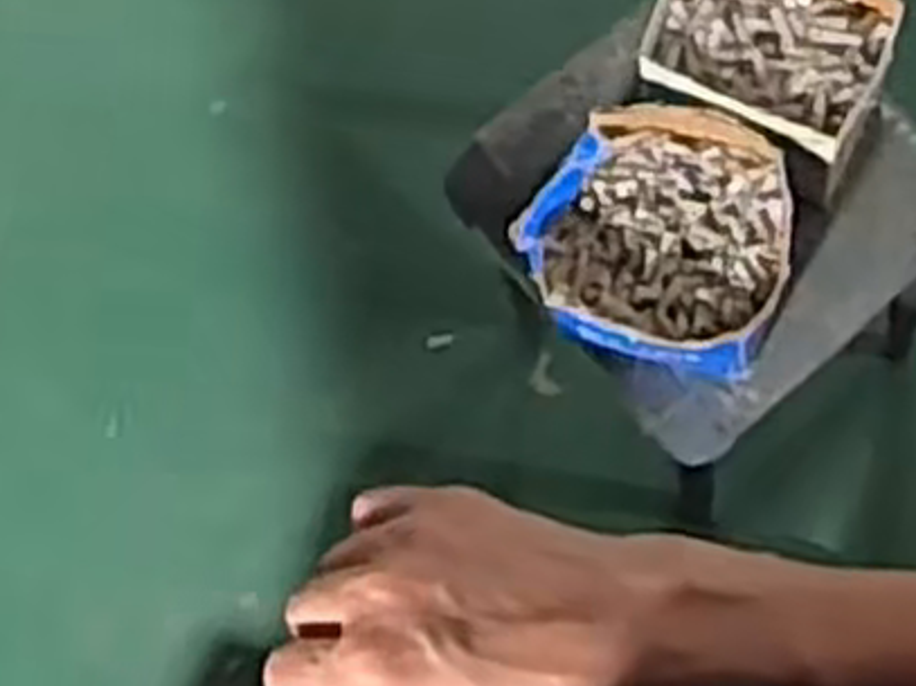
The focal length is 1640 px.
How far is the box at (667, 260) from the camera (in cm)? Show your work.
Endpoints: (507, 238), (793, 238)
Actual size ≈ 17.9 cm
Apparent size = 793 - 507 = 286 px
Distance from the camera = focal length * actual size / apparent size = 1640 * 17.9 / 286 = 102.6 cm
